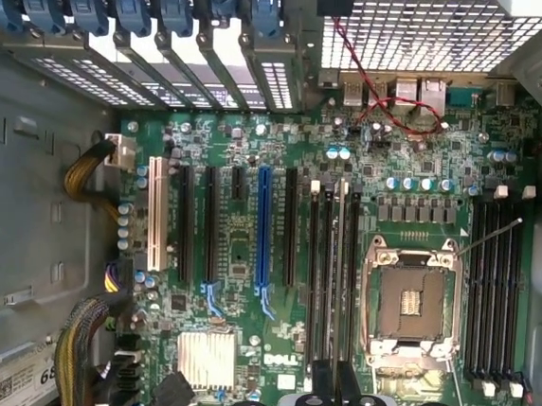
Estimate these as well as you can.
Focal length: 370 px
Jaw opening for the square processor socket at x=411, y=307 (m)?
roughly 0.049 metres

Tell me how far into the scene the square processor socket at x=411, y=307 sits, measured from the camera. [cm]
roughly 29.1 centimetres

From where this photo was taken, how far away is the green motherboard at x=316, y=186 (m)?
roughly 0.271 metres

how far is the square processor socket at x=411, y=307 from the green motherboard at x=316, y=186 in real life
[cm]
roughly 12.0 centimetres

